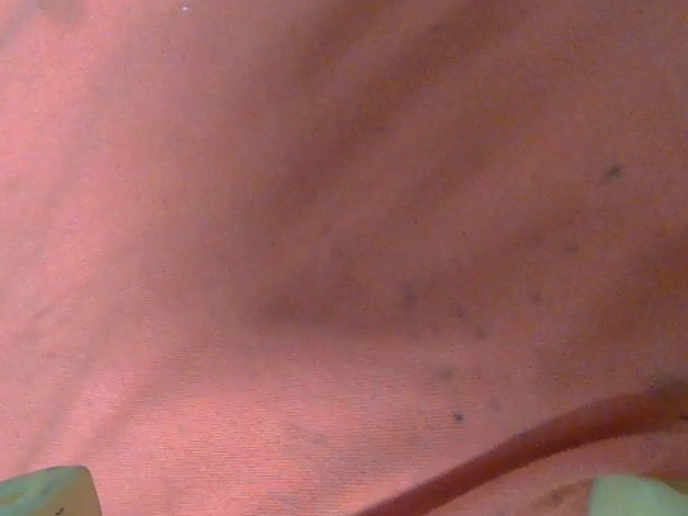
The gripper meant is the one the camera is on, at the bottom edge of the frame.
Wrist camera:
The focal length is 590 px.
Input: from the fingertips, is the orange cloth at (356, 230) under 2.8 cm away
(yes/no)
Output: No
